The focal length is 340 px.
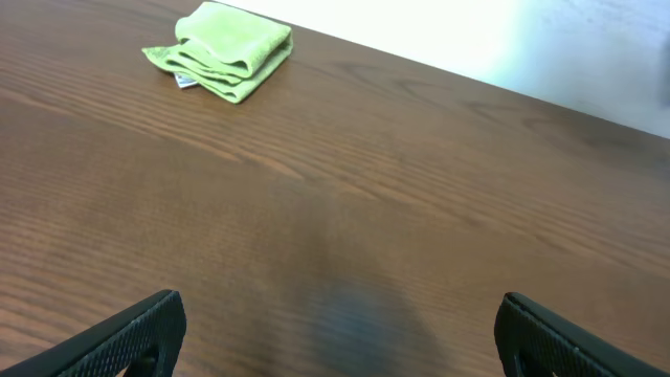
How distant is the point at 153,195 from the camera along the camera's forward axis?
0.267 metres

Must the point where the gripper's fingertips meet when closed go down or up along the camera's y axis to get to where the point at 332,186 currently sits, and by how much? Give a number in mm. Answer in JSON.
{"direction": "up", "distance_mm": 37}

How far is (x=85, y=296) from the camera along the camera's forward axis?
205mm

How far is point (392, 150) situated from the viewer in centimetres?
38.2

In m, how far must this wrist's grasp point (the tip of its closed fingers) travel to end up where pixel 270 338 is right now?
0.140

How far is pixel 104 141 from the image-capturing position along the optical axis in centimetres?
29.1

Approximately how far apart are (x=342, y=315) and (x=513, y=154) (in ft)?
1.086

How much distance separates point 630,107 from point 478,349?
59.7cm

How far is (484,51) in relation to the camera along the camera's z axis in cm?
56.5

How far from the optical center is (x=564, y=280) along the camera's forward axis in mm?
308

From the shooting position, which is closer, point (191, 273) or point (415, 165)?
point (191, 273)

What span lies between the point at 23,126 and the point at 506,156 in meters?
0.501

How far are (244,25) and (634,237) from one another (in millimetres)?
522

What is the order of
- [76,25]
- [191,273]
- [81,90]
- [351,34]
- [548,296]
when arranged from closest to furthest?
[191,273]
[548,296]
[81,90]
[76,25]
[351,34]

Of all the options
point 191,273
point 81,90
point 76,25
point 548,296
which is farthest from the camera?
point 76,25

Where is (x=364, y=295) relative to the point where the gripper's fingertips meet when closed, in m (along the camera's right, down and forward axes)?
(0.021, 0.044, 0.155)

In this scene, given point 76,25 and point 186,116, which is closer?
point 186,116

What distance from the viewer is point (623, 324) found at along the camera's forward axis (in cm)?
29.0

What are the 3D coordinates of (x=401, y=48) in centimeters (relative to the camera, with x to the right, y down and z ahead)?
(10.9, -24.2, 58.0)

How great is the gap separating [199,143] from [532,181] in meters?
0.375

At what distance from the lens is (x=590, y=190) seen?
424 mm

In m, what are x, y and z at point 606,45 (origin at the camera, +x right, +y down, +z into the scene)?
(0.426, -0.229, 0.532)

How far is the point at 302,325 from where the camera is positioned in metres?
0.225

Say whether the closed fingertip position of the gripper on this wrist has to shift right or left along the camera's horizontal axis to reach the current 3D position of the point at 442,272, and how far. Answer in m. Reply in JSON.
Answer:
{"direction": "right", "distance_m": 0.088}

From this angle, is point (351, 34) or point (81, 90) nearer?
point (81, 90)

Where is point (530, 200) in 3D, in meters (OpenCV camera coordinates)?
(0.216, 0.012, 0.380)

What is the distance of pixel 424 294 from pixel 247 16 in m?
0.399
